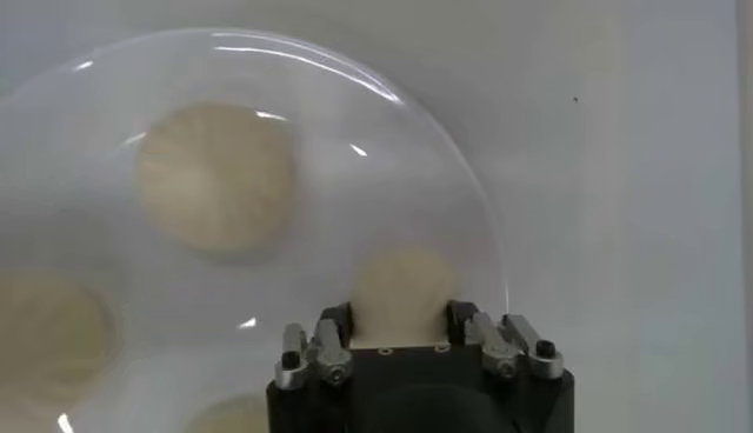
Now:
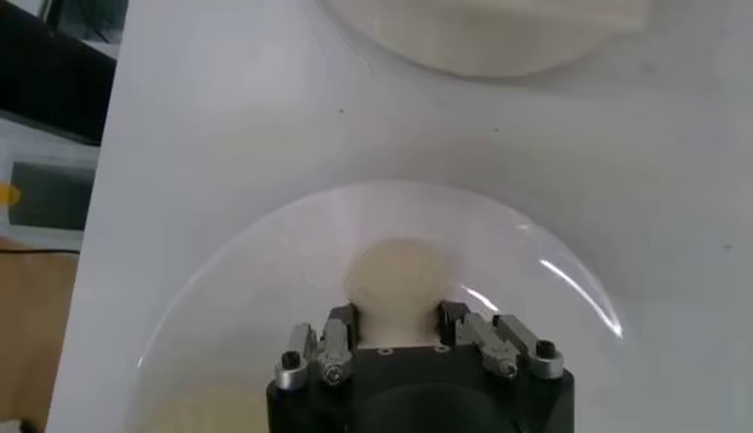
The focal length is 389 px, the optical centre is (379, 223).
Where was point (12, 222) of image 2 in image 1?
out of view
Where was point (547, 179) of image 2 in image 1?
[401, 32]
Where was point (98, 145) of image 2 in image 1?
out of view
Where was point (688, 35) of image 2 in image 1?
out of view
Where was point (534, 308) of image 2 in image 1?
[392, 166]
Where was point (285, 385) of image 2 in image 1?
on the gripper
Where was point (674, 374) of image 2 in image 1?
[536, 223]
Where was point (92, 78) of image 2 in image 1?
out of view
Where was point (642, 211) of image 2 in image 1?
[502, 63]
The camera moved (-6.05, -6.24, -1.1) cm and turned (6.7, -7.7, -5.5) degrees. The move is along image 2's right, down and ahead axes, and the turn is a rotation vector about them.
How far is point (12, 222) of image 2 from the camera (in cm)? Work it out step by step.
Match in image 1: out of view, so can't triangulate
Estimated depth: about 71.2 cm
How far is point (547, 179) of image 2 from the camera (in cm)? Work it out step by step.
Match in image 1: (401, 32)
Lens distortion: small
With the camera's turn undone = (401, 32) rotated by (-6.7, 7.7, 5.5) degrees = (467, 88)
Disparity in y = 88 - 179 = -91 px
Pixels from centre = 88 - 223 = -135 px
Depth = (focal length * move down - pixels from centre * move ahead) / disparity = (389 * (-6.24) - (-135) * (-1.1)) / (-91) = (-2427.36 - 148.5) / (-91) = -2575.86 / (-91) = 28.3 cm
